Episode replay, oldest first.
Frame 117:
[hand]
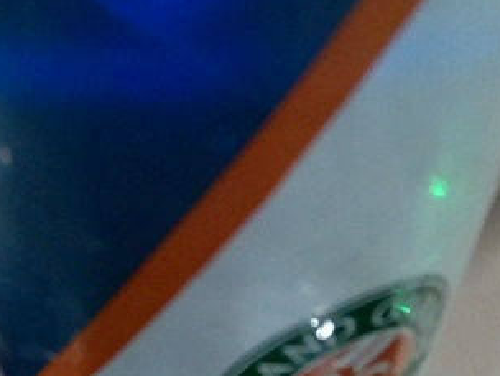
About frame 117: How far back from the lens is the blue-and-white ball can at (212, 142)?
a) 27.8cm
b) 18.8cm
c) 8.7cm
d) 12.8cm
c

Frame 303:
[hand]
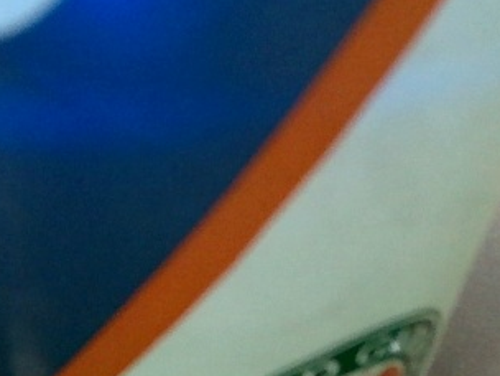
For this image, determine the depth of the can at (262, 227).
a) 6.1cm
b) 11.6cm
a

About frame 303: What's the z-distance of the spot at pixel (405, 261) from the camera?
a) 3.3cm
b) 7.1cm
b

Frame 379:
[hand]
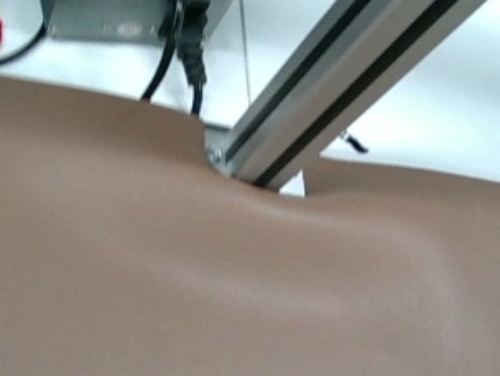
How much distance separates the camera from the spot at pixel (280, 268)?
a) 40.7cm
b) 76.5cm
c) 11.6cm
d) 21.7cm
a

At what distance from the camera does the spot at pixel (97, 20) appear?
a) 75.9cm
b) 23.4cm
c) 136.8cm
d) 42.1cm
d

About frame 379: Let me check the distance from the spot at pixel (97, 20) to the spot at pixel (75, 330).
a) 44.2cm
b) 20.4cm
b

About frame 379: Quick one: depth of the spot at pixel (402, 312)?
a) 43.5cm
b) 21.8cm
a

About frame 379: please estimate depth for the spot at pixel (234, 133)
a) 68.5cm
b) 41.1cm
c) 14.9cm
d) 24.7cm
b

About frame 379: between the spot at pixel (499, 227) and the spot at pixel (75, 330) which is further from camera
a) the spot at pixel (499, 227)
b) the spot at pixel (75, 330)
a

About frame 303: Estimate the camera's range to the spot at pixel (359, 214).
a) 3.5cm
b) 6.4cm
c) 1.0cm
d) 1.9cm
b

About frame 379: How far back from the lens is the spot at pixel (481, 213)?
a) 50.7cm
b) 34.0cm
a

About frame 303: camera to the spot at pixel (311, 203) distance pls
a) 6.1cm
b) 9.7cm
a

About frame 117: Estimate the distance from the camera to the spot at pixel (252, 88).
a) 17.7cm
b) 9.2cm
b

